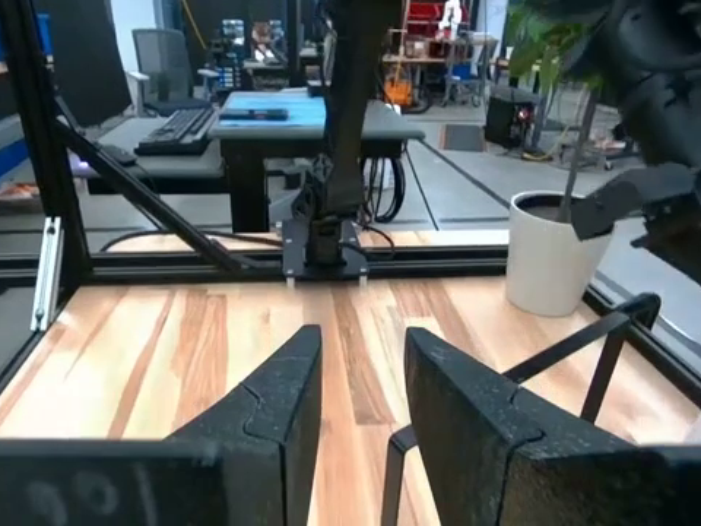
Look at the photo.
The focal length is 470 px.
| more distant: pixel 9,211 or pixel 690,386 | pixel 9,211 |
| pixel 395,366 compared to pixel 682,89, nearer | pixel 682,89 |
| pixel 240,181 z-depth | 1.025 m |
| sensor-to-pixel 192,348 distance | 0.551 m |
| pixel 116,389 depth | 0.481 m |
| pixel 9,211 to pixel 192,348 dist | 3.319 m |
